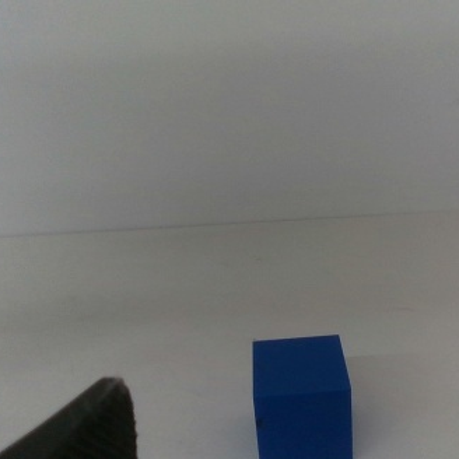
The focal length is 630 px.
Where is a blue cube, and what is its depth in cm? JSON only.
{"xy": [301, 379], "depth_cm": 32.3}
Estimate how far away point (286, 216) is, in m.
0.660
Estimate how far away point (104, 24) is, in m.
0.579
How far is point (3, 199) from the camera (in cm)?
65.2
